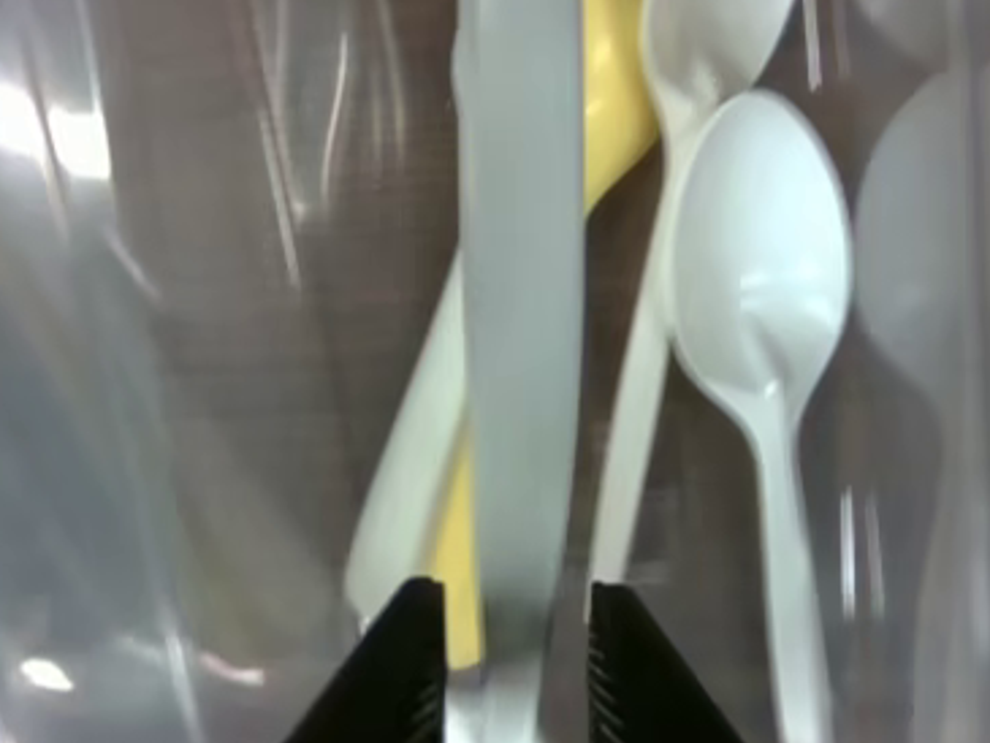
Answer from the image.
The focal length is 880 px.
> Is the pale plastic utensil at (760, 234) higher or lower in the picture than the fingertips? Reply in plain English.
In the picture, the pale plastic utensil at (760, 234) appears higher than the fingertips.
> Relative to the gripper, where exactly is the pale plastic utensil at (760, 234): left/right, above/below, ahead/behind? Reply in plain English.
The three-part move needed to put the fingertips on the pale plastic utensil at (760, 234) is 4.3 cm to the right, 1.7 cm up and 7.5 cm forward.
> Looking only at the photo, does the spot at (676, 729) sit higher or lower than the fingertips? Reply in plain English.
The spot at (676, 729) is lower in the photo.
